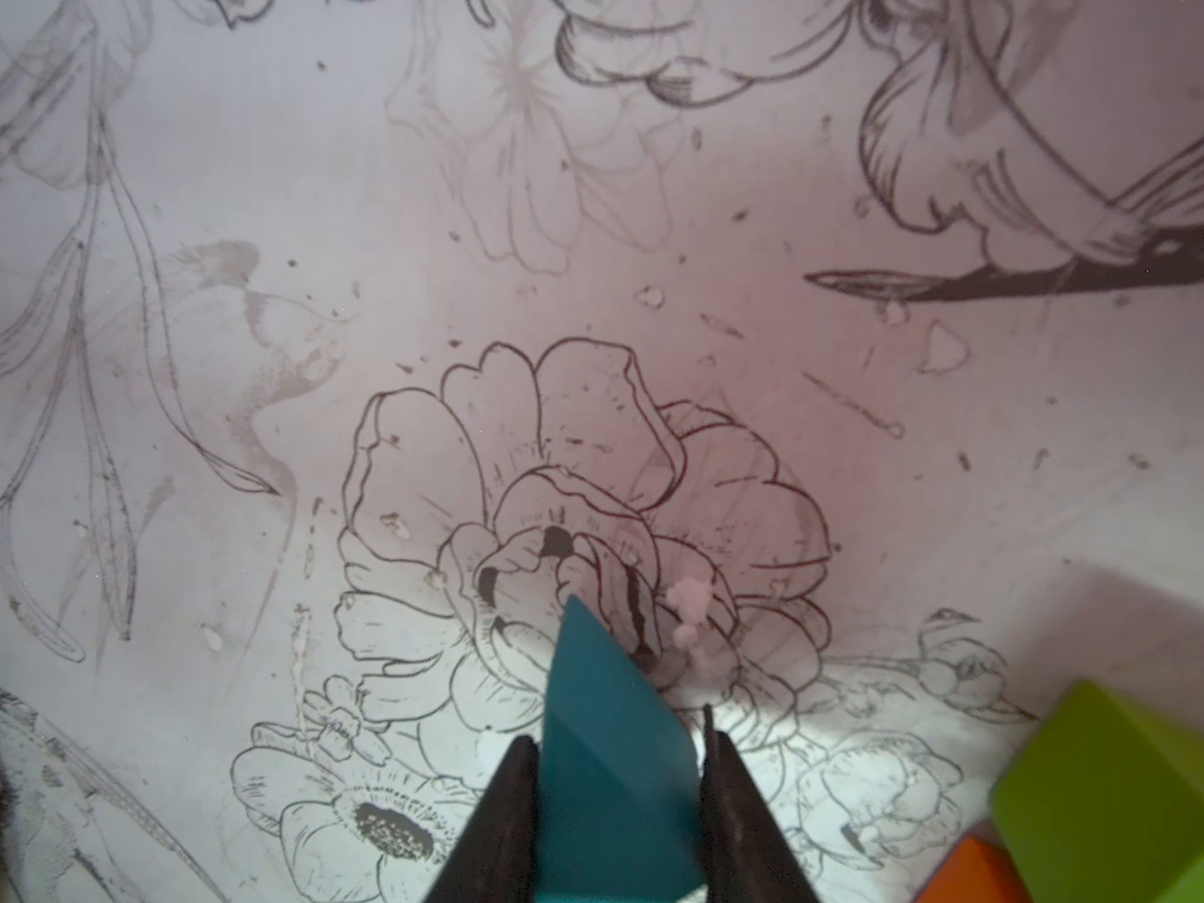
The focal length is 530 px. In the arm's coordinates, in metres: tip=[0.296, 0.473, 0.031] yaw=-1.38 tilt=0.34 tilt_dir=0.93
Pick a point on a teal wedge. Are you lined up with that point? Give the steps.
Teal wedge: pixel (613, 807)
Where the gripper would land: (620, 768)
Error right in the image ~ 0.002 m
Error up in the image ~ 0.004 m
Image right, in the arm's axes = (cos(yaw), sin(yaw)) = (cos(-1.38), sin(-1.38)) = (0.190, -0.982)
Image up, in the arm's axes = (-sin(yaw), cos(yaw)) = (0.982, 0.190)
Move = error right * image right + error up * image up = 0.002 * (0.190, -0.982) + 0.004 * (0.982, 0.190) = (0.004, -0.001) m
New position = tip + move = (0.296, 0.473) + (0.004, -0.001) = (0.300, 0.472) m
Distance to move = sqrt(0.004**2 + (-0.001)**2) = 0.004 m
Lined up (within 0.02 m)? 0.004 < 0.02, so yes
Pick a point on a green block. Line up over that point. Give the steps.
Green block: pixel (1153, 818)
Where the gripper would land: (620, 768)
Error right in the image ~ 0.075 m
Error up in the image ~ 0.011 m (as if seen from straight overhead; perspective puts the point's pixel below the landing spot)
Image right, in the arm's axes = (cos(yaw), sin(yaw)) = (cos(-1.38), sin(-1.38)) = (0.190, -0.982)
Image up, in the arm's axes = (-sin(yaw), cos(yaw)) = (0.982, 0.190)
Move = error right * image right + error up * image up = 0.075 * (0.190, -0.982) + 0.011 * (0.982, 0.190) = (0.025, -0.072) m
New position = tip + move = (0.296, 0.473) + (0.025, -0.072) = (0.321, 0.401) m
Distance to move = sqrt(0.025**2 + (-0.072)**2) = 0.076 m
Already lined up (within 0.02 m)? 0.076 >= 0.02, so no
